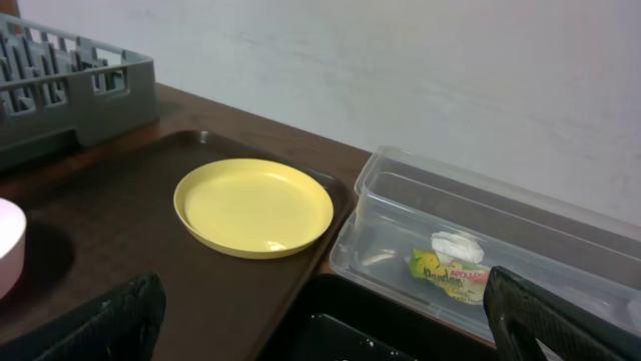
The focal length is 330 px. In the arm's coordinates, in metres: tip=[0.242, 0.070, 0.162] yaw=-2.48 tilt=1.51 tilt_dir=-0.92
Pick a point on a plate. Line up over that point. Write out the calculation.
Plate: at (254, 209)
Going straight down, the gripper lands: below the image
Gap right in the image ≈ -0.054 m
Gap up in the image ≈ 0.265 m
Image right, in the arm's axes = (cos(yaw), sin(yaw)) = (cos(-2.48), sin(-2.48)) = (-0.789, -0.614)
Image up, in the arm's axes = (-sin(yaw), cos(yaw)) = (0.614, -0.789)
Move = gap right × image right + gap up × image up = -0.054 × (-0.789, -0.614) + 0.265 × (0.614, -0.789) = (0.205, -0.176) m
Goal = tip + move = (0.242, 0.070) + (0.205, -0.176) = (0.447, -0.106) m
Length of the move = √(0.205² + (-0.176)²) = 0.270 m
Lined up before moving (within 0.02 m)? 0.270 ≥ 0.02, so no
